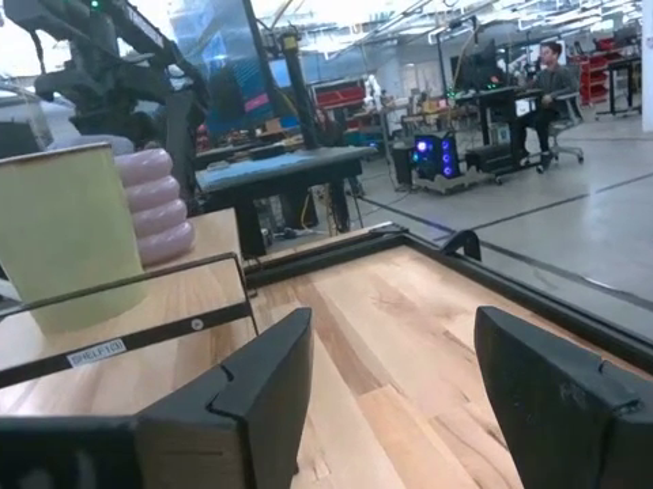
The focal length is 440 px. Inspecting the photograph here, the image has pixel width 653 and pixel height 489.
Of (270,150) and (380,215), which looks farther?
(380,215)

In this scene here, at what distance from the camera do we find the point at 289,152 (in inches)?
59.37

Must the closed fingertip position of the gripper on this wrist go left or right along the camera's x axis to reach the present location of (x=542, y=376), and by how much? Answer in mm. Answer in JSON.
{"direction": "right", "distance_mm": 21}

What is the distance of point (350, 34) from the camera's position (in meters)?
5.11

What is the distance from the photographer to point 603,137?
210.23 inches

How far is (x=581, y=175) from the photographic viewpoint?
13.818 ft

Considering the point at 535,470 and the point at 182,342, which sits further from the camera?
the point at 182,342

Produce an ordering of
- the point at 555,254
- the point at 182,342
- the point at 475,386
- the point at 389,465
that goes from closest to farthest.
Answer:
the point at 389,465, the point at 475,386, the point at 182,342, the point at 555,254

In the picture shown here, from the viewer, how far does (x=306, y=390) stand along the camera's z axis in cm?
10.3

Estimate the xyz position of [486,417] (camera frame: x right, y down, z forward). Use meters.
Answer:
(0.130, 0.141, 0.351)

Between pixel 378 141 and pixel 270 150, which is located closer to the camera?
pixel 270 150

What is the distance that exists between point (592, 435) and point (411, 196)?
495.2 centimetres

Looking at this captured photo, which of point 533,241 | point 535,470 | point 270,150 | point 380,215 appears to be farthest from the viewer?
point 380,215

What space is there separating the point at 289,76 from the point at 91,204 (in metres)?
1.30

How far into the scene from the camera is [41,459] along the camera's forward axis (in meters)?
0.04

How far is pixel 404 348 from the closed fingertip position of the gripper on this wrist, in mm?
384

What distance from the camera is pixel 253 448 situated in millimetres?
67

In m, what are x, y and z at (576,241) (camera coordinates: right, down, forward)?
(1.646, -0.023, 2.805)

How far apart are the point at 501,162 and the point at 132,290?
4798 mm

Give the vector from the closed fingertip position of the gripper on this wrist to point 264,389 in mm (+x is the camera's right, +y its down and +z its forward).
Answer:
(-27, 4, -38)

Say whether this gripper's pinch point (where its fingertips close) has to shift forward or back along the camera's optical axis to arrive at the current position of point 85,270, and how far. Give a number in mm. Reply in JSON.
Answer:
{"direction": "forward", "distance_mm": 206}

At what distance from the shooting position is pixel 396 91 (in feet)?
17.21

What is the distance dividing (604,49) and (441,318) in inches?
251.71

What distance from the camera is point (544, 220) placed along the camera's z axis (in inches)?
129.42

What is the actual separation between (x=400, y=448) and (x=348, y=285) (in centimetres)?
35.0

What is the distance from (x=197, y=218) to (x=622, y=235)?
2925 mm

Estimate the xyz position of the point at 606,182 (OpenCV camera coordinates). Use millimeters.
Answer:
(2516, -557, 3809)
